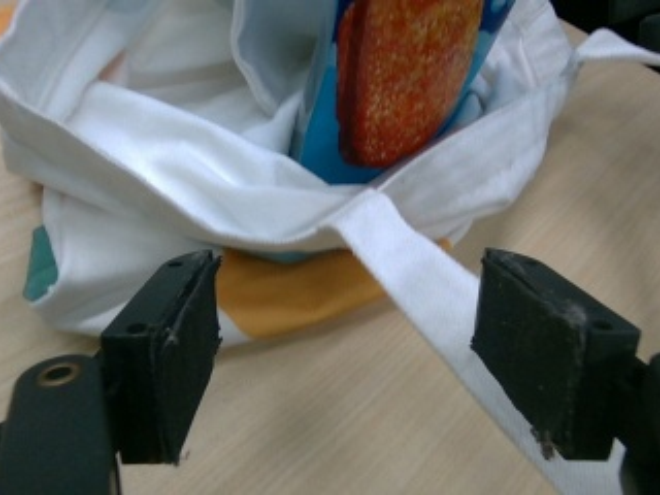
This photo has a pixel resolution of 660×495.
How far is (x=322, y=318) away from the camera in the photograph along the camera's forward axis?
18.2 cm

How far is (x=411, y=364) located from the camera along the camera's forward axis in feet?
0.62

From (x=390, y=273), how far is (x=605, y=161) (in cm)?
28.3

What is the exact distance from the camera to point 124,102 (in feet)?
0.62

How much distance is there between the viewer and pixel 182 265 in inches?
3.63

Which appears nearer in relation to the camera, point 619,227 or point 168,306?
point 168,306

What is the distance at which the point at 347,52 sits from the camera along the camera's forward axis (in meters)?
0.18

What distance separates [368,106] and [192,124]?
3.01 inches

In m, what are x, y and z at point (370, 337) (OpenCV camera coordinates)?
(0.017, 0.039, 0.193)

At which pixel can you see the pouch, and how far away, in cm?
(403,83), 19.3 cm

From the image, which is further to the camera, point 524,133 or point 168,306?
point 524,133

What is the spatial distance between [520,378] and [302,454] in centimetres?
9.7

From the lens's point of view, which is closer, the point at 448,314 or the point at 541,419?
the point at 541,419

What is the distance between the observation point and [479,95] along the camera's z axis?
0.26 metres

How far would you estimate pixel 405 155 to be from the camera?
23.1cm

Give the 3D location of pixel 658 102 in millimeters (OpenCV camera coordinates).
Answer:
(308, -137, 428)

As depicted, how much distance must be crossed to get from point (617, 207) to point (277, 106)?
235 mm

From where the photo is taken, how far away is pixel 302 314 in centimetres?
18.0
